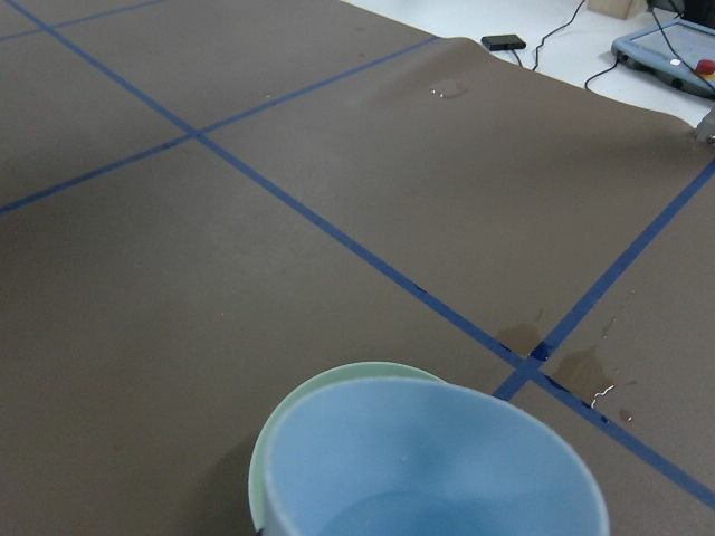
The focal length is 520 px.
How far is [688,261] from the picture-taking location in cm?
40.8

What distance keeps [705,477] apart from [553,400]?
86mm

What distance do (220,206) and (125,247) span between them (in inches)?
3.36

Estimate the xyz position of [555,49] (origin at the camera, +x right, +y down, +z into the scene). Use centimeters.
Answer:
(37.0, -40.5, 96.2)

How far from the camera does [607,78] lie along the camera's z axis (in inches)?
34.47

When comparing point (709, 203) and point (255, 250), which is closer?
point (255, 250)

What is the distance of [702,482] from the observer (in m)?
0.281

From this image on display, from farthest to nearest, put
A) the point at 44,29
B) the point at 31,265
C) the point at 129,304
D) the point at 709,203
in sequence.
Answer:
the point at 44,29 → the point at 709,203 → the point at 31,265 → the point at 129,304

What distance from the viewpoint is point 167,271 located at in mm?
392

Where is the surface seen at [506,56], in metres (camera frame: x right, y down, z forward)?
(0.272, -0.384, 0.941)

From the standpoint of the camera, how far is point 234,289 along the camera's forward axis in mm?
380

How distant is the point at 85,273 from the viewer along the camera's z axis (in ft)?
1.281

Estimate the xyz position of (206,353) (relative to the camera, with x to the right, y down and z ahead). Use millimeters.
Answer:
(-100, 57, 339)

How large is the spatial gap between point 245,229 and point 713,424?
353 millimetres

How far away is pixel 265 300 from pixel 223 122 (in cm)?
26.7

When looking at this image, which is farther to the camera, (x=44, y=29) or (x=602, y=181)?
(x=44, y=29)

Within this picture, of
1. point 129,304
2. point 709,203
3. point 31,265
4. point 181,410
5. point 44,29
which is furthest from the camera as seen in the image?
point 44,29

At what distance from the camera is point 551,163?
1.661ft

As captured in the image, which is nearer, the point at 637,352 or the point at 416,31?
the point at 637,352

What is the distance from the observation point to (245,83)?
62.2 centimetres

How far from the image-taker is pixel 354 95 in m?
0.603

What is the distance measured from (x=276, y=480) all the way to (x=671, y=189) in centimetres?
47.0

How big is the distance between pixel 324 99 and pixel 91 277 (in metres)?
0.329
